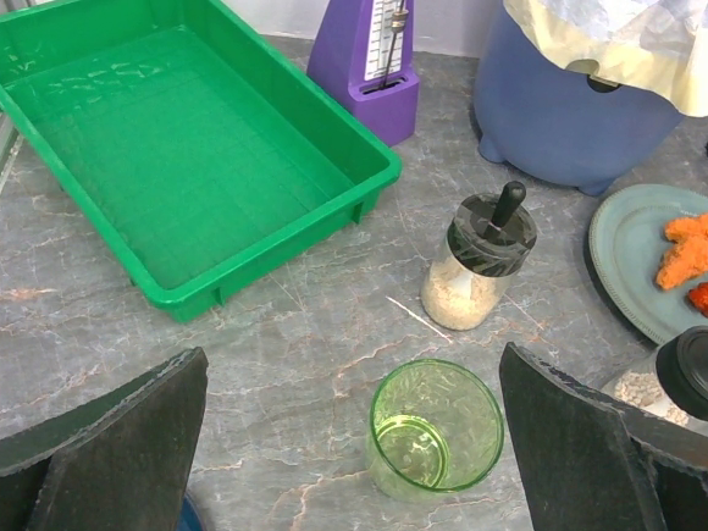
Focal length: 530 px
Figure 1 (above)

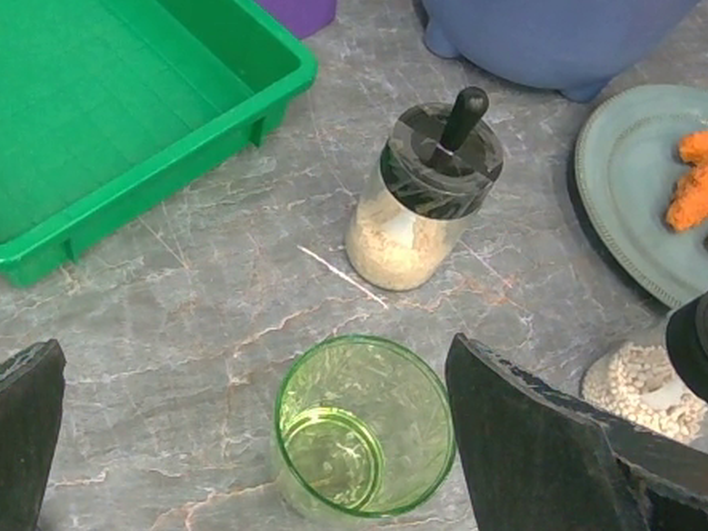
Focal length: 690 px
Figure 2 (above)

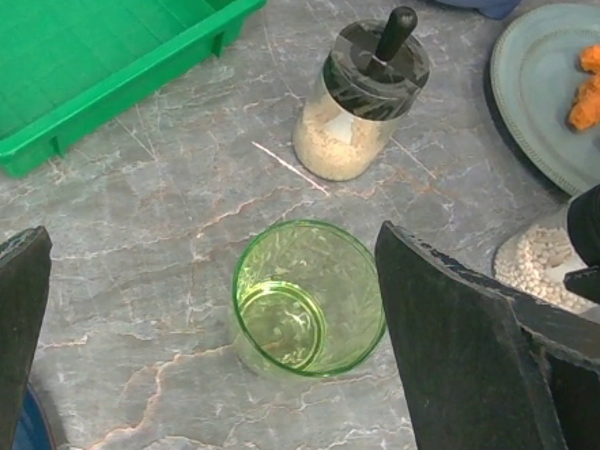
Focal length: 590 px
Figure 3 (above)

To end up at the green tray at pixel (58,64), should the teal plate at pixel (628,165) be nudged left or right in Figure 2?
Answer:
Left
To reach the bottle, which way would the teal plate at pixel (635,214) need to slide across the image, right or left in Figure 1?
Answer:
Left
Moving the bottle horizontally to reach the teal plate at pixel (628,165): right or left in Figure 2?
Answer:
Right
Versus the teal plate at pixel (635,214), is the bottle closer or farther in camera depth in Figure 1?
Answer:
Closer
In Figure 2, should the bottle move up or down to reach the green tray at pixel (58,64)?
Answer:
Up
